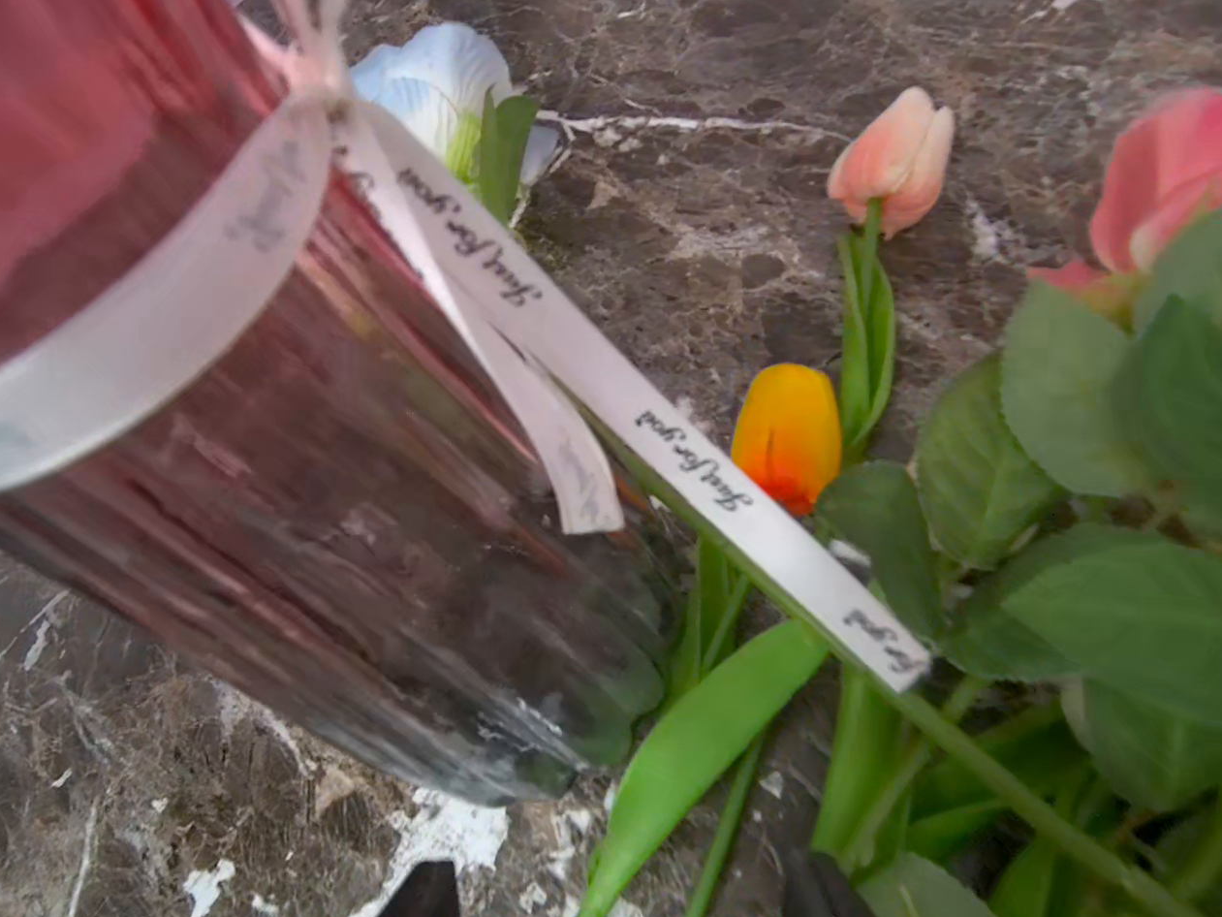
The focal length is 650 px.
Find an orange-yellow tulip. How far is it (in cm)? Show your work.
Position in the image: (786, 439)
Edge pixels: (738, 419), (841, 454)
Span in the image = √((841 - 738)² + (454 - 419)²) = 109 px
Real span ≈ 3.2 cm
Distance = focal length × real span / span in the image = 650 × 3.2 / 109 = 19.1 cm
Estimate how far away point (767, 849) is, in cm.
18.0
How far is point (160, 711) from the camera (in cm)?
24.5
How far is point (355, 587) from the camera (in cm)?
10.2
